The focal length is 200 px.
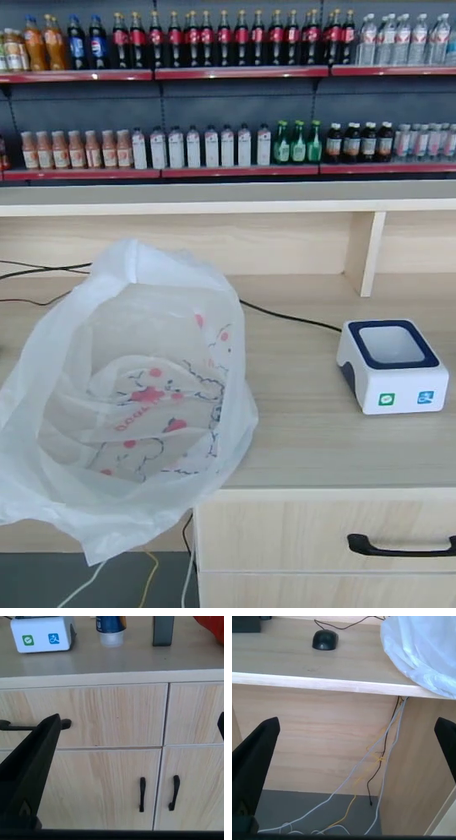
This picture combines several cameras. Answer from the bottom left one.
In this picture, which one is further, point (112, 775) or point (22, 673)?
point (112, 775)

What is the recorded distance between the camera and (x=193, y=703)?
29.5 centimetres

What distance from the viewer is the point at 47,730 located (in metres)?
0.107

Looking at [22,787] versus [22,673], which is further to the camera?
[22,673]

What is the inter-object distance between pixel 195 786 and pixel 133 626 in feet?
1.241

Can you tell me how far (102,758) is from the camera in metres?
0.376

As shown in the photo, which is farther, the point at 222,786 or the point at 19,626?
the point at 222,786

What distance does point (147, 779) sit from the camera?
42.1 centimetres

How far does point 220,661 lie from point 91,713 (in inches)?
7.97

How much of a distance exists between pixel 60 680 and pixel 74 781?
0.226 m

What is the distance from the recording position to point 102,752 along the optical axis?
0.364m

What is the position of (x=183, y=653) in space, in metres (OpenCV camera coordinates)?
(0.114, -0.119, 0.314)

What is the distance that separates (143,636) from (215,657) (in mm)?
153

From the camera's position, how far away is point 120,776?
414 mm

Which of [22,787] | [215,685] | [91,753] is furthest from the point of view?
[91,753]

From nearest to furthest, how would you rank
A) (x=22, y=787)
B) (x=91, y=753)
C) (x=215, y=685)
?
(x=22, y=787), (x=215, y=685), (x=91, y=753)

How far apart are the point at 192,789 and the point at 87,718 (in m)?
0.294

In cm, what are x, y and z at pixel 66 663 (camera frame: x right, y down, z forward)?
(-6.7, -9.7, 30.9)

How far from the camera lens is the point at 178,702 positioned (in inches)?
11.62

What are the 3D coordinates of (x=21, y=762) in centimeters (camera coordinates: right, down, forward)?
(-3.7, 1.4, 8.6)

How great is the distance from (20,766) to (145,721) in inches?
9.96

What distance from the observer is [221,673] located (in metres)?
0.264

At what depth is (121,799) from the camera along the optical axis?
46.7cm
